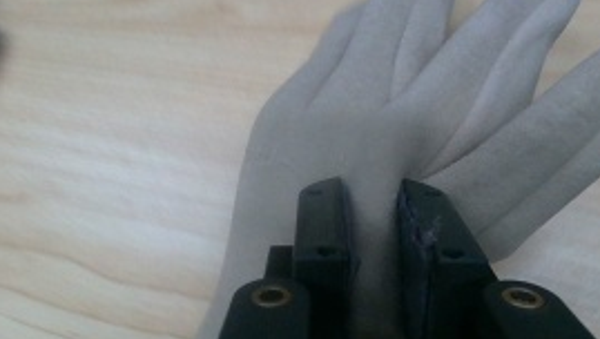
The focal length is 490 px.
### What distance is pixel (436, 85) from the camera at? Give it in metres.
Pixel (436, 85) sits about 0.132 m away.

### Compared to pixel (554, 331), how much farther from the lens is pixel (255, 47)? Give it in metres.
Pixel (255, 47) is farther by 0.126 m.

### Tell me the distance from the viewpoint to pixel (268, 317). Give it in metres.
0.064 m, roughly.

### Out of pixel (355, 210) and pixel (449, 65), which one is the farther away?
Probably pixel (449, 65).

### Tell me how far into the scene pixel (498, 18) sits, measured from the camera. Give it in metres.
The depth is 0.139 m.

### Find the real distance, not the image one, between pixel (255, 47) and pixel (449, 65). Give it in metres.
The distance is about 0.078 m.

